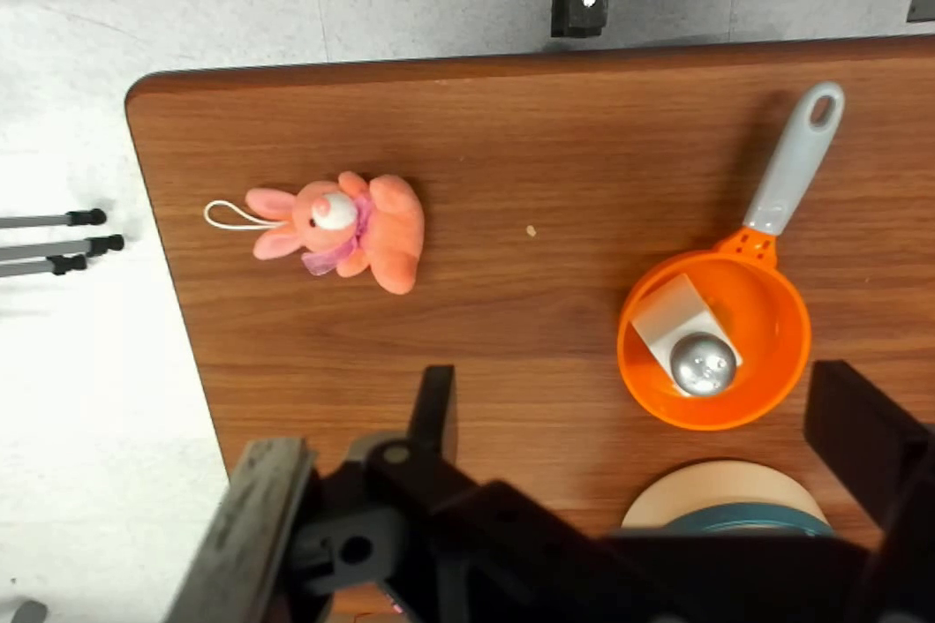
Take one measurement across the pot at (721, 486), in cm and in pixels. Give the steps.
Actual span ≈ 9.6 cm
Edge pixels: (639, 496), (814, 498)
Apparent span = √((814 - 639)² + (498 - 496)²) = 175 px
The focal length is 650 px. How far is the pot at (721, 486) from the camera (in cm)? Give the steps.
Depth = focal length · actual span / apparent span = 650 · 9.6 / 175 = 35.7 cm
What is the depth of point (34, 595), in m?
1.53
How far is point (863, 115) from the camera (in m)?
0.28
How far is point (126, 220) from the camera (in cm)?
108.4
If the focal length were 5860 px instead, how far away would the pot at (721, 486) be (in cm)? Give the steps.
Depth = focal length · actual span / apparent span = 5860 · 9.6 / 175 = 321.5 cm
